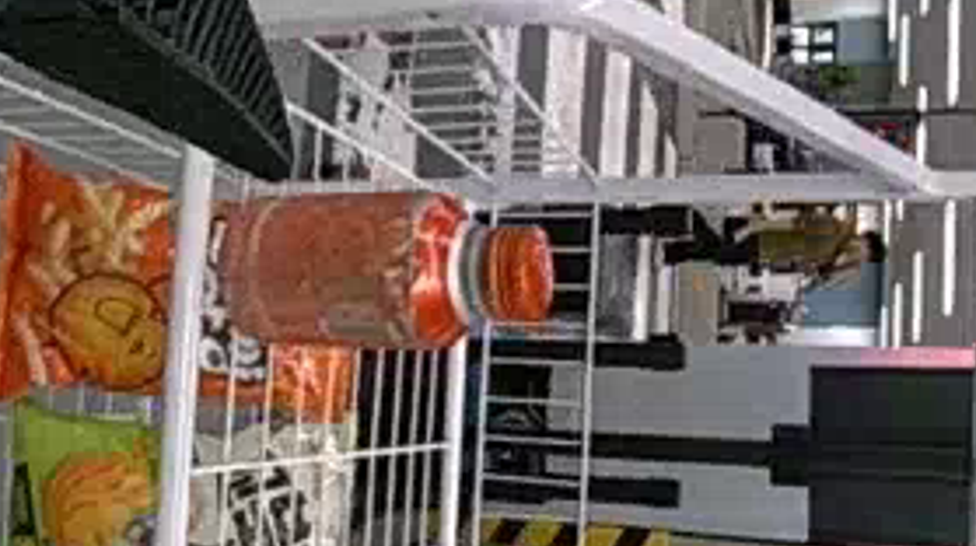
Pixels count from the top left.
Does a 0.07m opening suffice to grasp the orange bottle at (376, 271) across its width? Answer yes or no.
yes
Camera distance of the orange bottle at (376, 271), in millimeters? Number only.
286
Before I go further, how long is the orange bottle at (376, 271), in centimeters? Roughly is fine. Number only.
13
